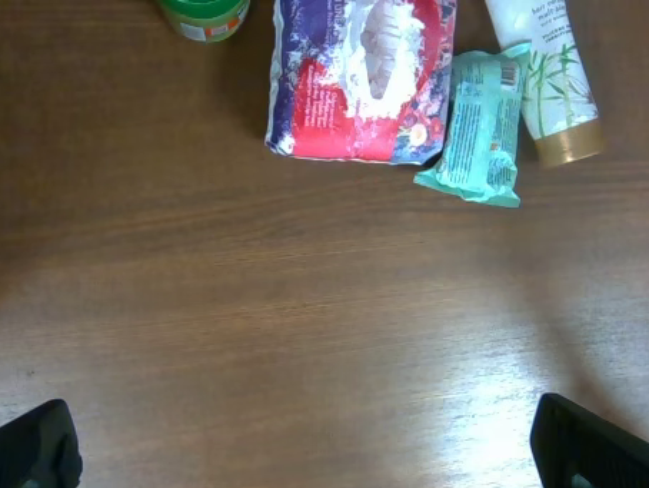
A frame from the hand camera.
In the wrist view, how should the gripper be shifted to sit in line with the tube at (565, 86)?
=> 19.5 cm right, 3.6 cm up
Robot, how far up or down in your own frame do you need to shift to line up with the green-lidded jar at (206, 20)?
=> 7.9 cm up
How far do the fingertips need to slide left or right to match up with the green-lidded jar at (206, 20)?
=> 6.5 cm left
